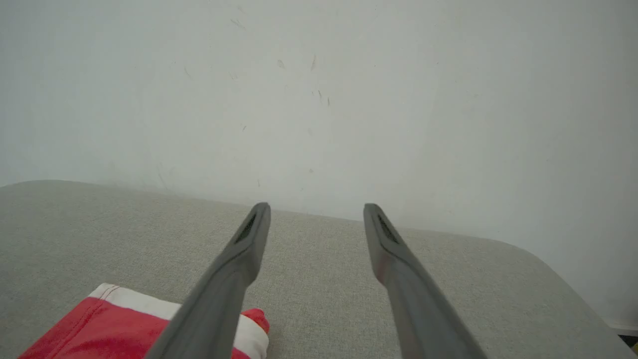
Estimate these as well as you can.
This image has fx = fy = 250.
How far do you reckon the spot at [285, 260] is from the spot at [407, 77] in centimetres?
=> Around 38.1 cm.
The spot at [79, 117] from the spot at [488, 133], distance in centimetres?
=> Around 93.4 cm.
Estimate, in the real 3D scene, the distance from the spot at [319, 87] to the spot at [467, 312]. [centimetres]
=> Around 43.0 cm.
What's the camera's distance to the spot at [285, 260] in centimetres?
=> Around 31.8 cm.
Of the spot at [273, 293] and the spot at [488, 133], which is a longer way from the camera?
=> The spot at [488, 133].
